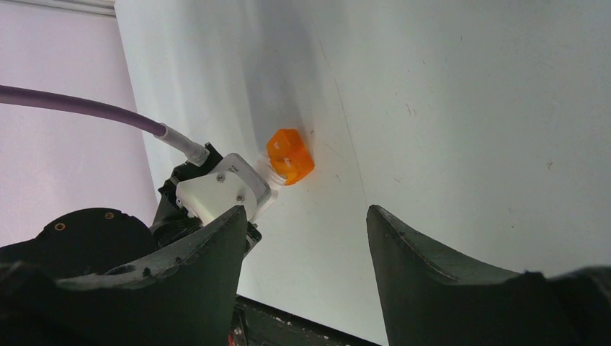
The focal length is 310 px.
What's the depth to the cup at (290, 156)? (in cm)
Answer:
33.7
Give me the range from the camera to pixel (368, 71). (in cm)
Answer:
27.2
what is distance of pixel (511, 267) to the camera
(in cm)
Answer:
21.7
What's the range from the camera to pixel (424, 264)? (in cm)
Answer:
7.8
Give the range difference of pixel (303, 189) relative to pixel (350, 52). (in cm)
Answer:
8.4
Camera-wise, pixel (287, 269) or pixel (451, 42), which is closer?
Answer:
pixel (451, 42)
